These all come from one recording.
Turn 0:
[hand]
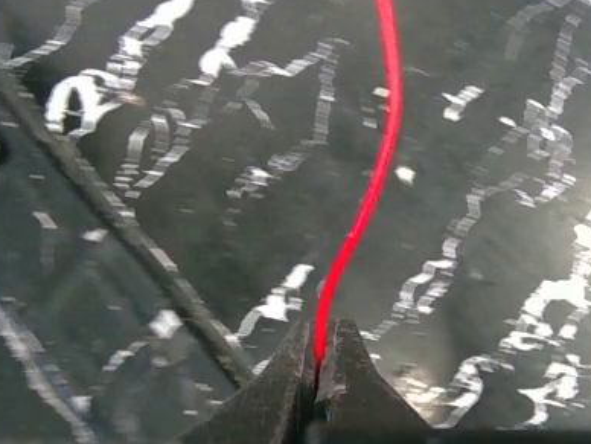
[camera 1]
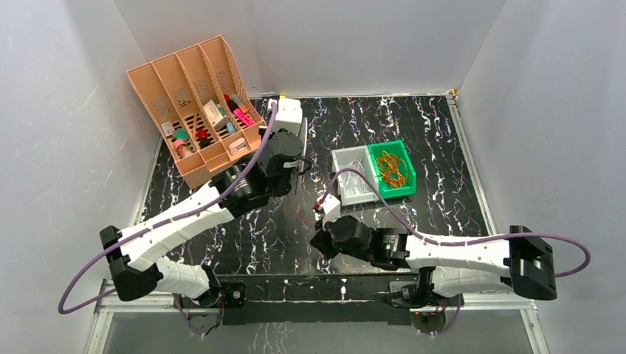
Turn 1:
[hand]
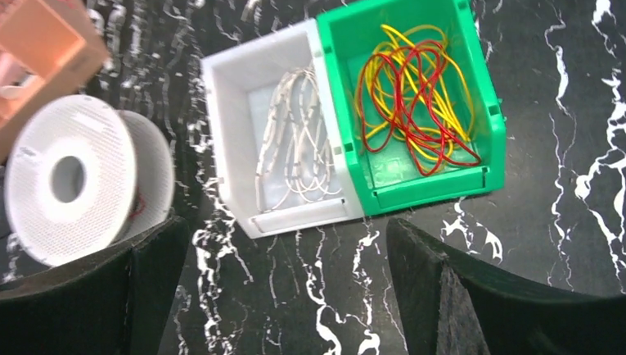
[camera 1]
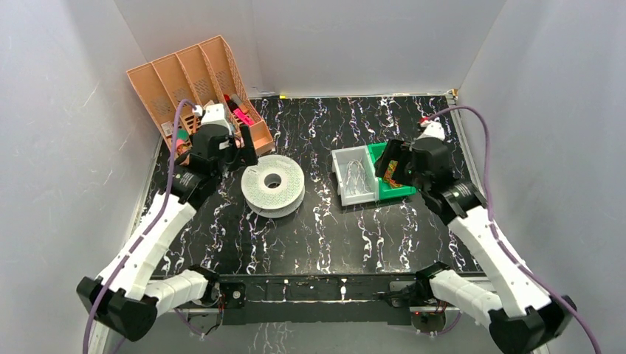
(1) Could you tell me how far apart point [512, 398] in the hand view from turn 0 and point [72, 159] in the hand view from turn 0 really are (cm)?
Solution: 21.7 cm
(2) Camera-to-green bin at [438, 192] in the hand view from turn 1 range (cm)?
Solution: 31.2 cm
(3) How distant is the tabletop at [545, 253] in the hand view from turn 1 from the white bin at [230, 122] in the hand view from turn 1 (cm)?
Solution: 31.6 cm
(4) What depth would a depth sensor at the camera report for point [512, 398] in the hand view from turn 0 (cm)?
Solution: 22.9 cm
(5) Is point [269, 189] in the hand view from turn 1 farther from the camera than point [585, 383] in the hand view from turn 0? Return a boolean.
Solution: True
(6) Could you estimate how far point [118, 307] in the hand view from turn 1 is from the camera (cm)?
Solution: 9.0 cm
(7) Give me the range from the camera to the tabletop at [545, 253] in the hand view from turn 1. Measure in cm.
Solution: 31.6 cm
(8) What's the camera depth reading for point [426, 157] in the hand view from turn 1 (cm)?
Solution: 33.3 cm
